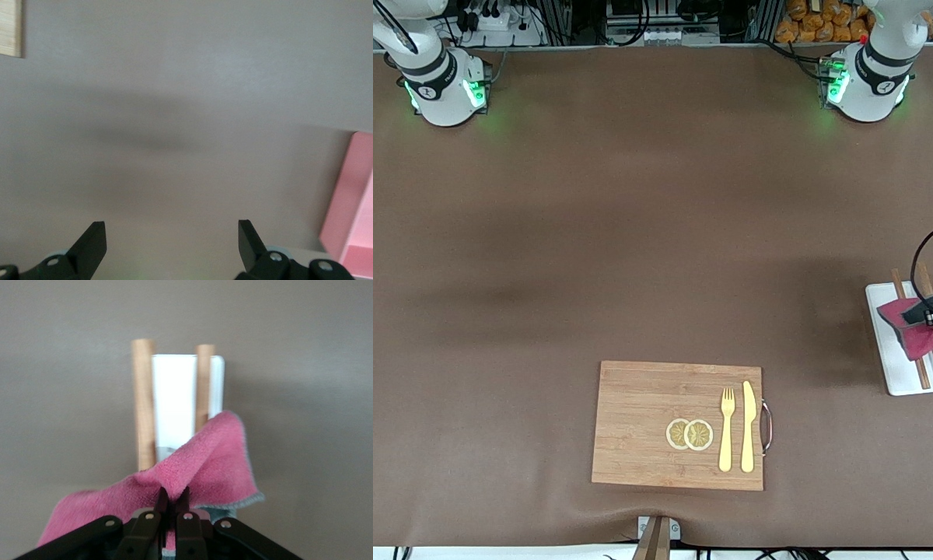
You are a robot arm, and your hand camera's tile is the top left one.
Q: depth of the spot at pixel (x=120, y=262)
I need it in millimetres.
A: 648
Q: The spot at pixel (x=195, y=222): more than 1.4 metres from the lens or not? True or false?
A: false
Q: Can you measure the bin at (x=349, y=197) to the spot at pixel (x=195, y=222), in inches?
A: 14.4
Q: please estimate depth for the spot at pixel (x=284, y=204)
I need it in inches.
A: 22.6
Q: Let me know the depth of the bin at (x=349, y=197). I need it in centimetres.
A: 49.9
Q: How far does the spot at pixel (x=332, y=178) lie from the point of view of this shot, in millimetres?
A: 551
